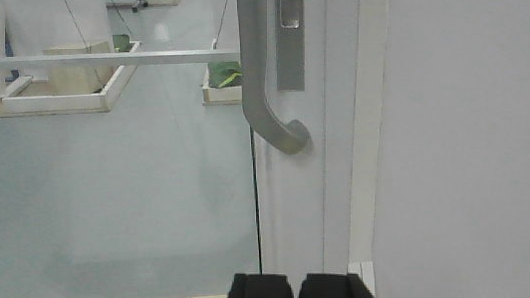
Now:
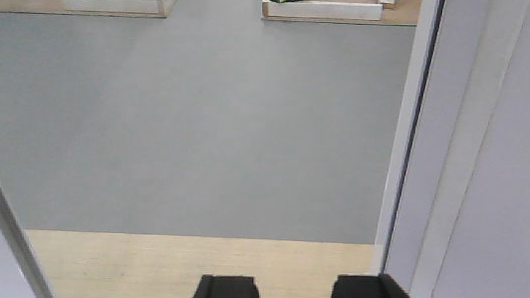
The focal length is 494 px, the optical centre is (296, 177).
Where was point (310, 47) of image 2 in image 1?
hidden
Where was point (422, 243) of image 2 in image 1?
[356, 187]
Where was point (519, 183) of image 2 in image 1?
[429, 112]
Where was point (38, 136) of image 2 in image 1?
out of view
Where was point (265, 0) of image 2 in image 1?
[205, 87]
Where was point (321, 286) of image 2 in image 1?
out of view
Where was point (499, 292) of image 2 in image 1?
[436, 237]
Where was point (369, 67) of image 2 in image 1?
hidden
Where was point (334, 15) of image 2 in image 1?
hidden
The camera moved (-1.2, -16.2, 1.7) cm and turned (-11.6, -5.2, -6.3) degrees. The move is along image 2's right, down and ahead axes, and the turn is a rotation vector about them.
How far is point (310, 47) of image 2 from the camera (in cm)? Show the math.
Match in image 1: hidden, so can't triangulate
Depth ≈ 244.2 cm
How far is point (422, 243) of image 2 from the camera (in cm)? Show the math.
Match in image 1: (356, 187)
Lens distortion: small
With the camera's turn undone = (356, 187) rotated by (11.6, 5.2, 6.3) degrees = (408, 95)
Shift in y = 95 - 243 = -148 px
Pixels from centre = 95 - 177 = -82 px
Depth = (focal length * move down - pixels from centre * move ahead) / shift = (494 * (-16.2) - (-82) * 1.7) / (-148) = (-8002.8 - (-139.4)) / (-148) = -7863.4 / (-148) = 53.1 cm
